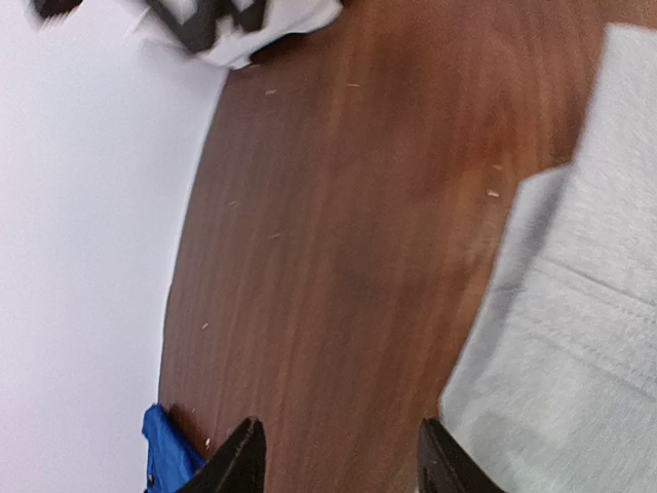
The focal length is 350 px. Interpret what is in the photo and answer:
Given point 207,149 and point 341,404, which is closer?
point 341,404

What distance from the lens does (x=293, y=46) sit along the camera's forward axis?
0.357 meters

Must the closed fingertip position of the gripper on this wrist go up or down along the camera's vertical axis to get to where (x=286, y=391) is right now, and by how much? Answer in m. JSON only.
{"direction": "down", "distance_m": 0.058}

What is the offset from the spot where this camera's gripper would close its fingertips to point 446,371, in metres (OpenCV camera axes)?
(0.061, 0.012, 0.091)

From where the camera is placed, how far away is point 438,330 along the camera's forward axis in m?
0.192

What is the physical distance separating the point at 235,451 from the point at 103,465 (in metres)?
0.586

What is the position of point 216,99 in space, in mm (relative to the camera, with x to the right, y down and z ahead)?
(-192, -250, 486)

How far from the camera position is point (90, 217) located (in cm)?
39.4

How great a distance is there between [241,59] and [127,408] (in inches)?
21.84

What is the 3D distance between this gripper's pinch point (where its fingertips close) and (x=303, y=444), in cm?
18.3

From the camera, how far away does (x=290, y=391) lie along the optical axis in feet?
0.873

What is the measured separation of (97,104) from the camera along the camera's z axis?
1.218 feet

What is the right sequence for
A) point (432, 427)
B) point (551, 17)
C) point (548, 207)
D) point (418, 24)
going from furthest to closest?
point (418, 24)
point (551, 17)
point (548, 207)
point (432, 427)

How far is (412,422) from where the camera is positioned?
0.626 feet

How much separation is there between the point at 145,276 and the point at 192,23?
0.440 meters

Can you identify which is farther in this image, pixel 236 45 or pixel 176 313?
pixel 176 313

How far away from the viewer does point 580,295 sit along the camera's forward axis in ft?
0.377

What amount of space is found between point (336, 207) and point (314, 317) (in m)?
0.086

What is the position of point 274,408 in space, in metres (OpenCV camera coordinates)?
(-0.054, 0.130, 0.276)

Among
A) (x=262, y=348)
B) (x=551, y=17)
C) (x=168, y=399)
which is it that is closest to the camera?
(x=551, y=17)

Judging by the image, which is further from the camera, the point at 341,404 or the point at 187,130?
the point at 187,130

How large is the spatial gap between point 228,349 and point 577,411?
31.3cm

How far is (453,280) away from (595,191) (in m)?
0.095

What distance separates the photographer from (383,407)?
0.207 metres

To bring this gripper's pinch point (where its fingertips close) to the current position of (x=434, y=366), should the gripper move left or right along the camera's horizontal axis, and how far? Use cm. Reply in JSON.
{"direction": "right", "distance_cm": 5.6}

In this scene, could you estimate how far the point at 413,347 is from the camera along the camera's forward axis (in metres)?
0.201

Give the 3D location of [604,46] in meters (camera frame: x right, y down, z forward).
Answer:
(0.159, -0.125, 0.137)
